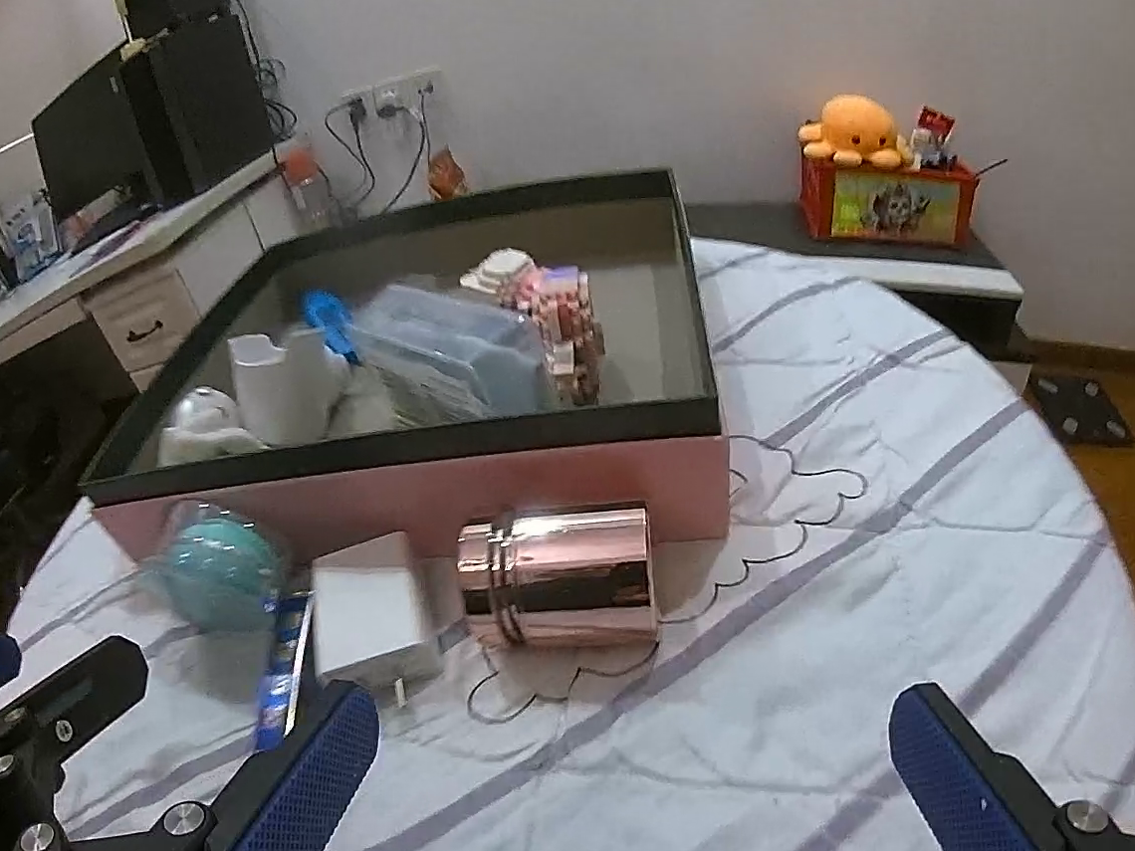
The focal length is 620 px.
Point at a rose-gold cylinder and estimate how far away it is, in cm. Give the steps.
Pixel: (544, 576)
Opposite edges: (461, 586), (650, 574)
Size in the image = sqrt((650 - 461)**2 + (586 - 574)**2) = 189 px
Physical size ~ 5.3 cm
Distance = focal length * physical size / size in the image = 620 * 5.3 / 189 = 17.4 cm
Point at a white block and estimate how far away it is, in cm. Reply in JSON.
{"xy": [372, 621], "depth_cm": 18.1}
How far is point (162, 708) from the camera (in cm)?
18.0
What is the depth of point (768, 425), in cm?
24.4
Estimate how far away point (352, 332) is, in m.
0.226
